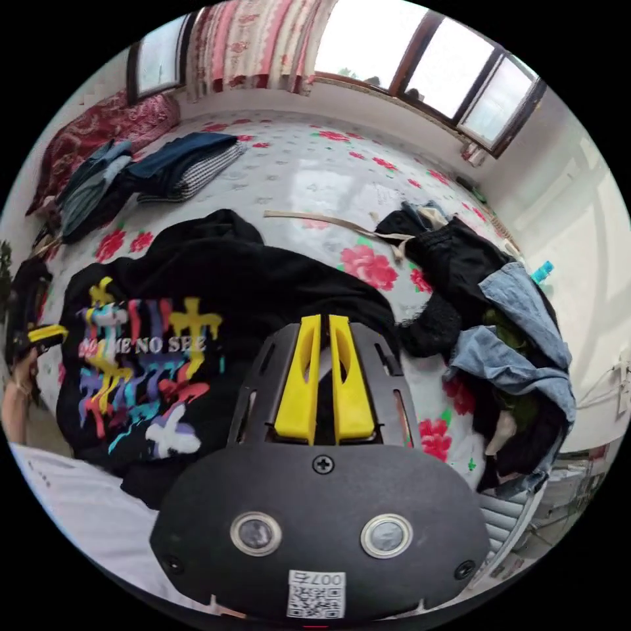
Between the point at (457, 401) and the hoodie at pixel (263, 282), what's the distance, in millimetres?
Approximately 584 millimetres.

Point to a beige strap.
(315, 220)

Could you figure out which of the point at (223, 414) and the point at (344, 200) is farther away?
The point at (344, 200).

